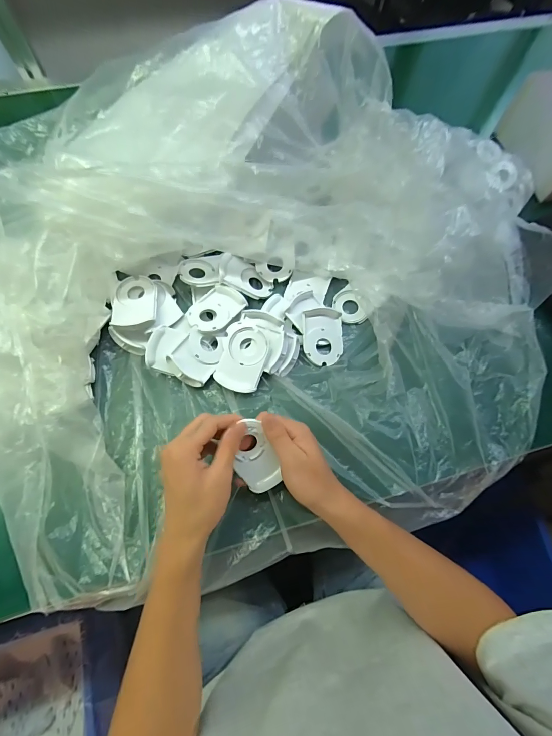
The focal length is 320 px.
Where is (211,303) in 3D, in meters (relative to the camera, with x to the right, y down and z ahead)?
(-0.089, -0.090, 0.449)

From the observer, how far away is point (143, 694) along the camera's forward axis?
26.9 centimetres

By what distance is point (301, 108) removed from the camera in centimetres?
42.8

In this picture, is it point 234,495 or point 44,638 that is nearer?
point 234,495

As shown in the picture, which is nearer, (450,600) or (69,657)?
(450,600)

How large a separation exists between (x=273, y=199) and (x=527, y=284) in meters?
0.392

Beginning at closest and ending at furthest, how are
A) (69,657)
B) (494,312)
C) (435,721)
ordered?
(435,721) < (494,312) < (69,657)

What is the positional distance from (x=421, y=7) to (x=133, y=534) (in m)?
1.878

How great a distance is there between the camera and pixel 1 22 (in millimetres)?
595

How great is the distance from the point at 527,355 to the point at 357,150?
35.9cm

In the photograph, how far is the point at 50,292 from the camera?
34.6 cm

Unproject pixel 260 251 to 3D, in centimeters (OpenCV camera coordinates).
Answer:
(-2.2, -17.0, 47.0)

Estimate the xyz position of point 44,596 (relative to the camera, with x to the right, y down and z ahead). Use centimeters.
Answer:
(-23.9, 23.6, 33.5)

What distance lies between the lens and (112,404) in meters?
0.418

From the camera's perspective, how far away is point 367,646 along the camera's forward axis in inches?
14.12

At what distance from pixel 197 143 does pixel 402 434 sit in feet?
1.433

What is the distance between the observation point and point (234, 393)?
42.3 centimetres

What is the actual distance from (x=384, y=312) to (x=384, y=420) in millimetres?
148

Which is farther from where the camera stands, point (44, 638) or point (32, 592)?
point (44, 638)

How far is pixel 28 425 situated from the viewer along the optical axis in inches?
13.37

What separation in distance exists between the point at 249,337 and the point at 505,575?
1.276 meters

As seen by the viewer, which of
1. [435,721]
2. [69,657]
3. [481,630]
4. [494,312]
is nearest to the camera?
[435,721]

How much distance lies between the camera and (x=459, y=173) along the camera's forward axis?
506mm
